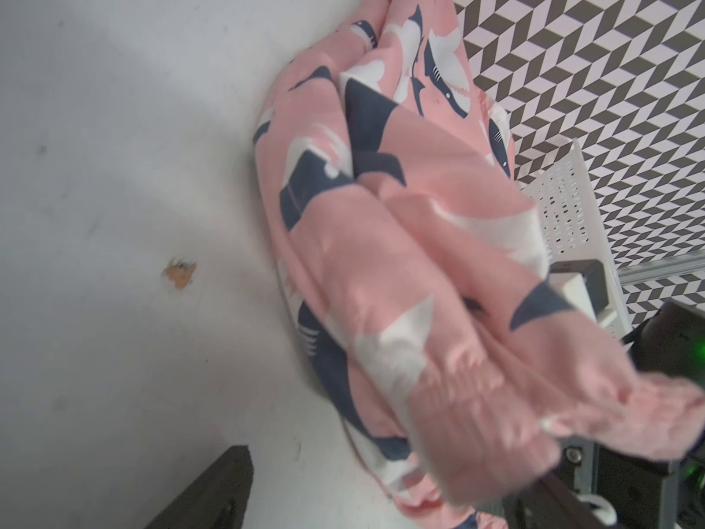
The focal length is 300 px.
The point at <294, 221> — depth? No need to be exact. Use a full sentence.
The point at <294, 221> lies at roughly 0.10 metres from the camera.
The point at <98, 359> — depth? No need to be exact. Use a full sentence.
The point at <98, 359> lies at roughly 0.08 metres from the camera.
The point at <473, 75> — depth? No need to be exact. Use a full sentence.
The point at <473, 75> lies at roughly 0.41 metres from the camera.
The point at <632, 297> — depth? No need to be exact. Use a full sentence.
The point at <632, 297> lies at roughly 0.73 metres from the camera.
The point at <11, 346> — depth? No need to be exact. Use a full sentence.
The point at <11, 346> lies at roughly 0.07 metres from the camera.
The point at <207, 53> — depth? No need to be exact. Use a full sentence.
The point at <207, 53> lies at roughly 0.13 metres from the camera.
